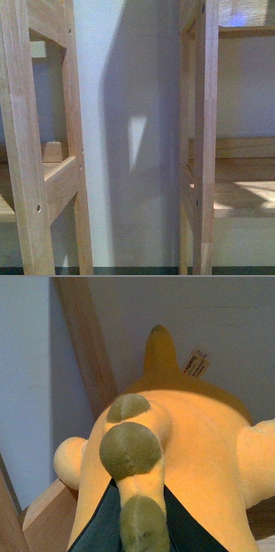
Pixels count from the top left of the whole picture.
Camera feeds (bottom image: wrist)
[request] How far does the TCP still need to travel forward to reach the level of the soft orange-yellow plush animal at column 199, row 448? Answer in millimeters. Answer in JSON.
[reply] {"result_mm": 16}
[request] How far does the TCP still need to travel forward to reach the level of the light wooden shelf post at column 86, row 346? Answer in millimeters. Answer in JSON.
[reply] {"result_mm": 215}
[request] In the wrist view, how should the gripper be shifted to sit in line with the light wooden shelf post at column 86, row 346? Answer in millimeters. Answer in JSON. Count right and down as positive.
[reply] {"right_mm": -41, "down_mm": -4}
[request] The soft orange-yellow plush animal at column 199, row 448 is on the left or the right of the end effector? Answer in JSON.
[reply] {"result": "right"}
